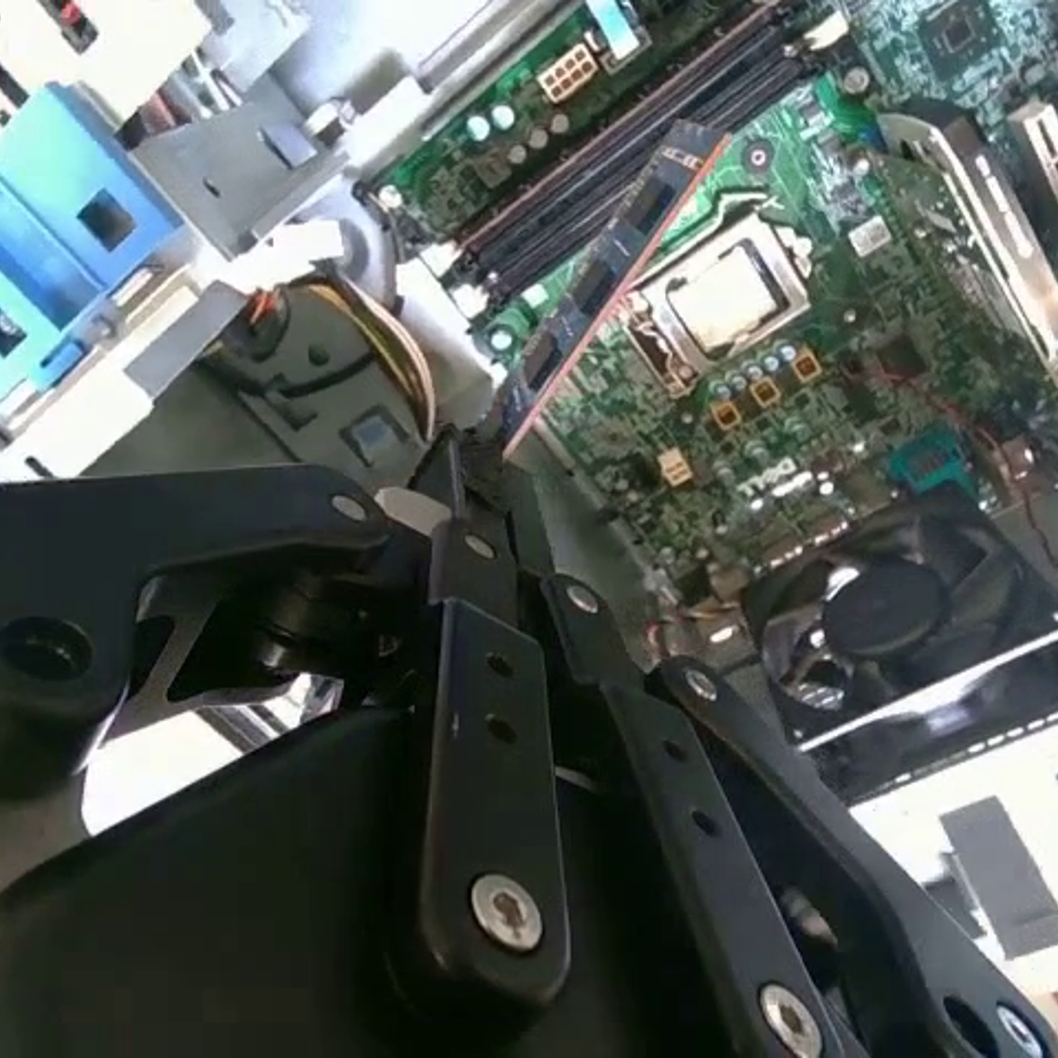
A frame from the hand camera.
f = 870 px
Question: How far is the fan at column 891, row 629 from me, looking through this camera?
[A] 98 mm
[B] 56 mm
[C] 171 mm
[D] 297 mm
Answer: D

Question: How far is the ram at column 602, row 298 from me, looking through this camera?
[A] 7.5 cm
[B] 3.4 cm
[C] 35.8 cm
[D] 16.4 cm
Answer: D

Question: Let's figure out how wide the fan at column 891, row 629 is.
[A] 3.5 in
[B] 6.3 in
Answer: A

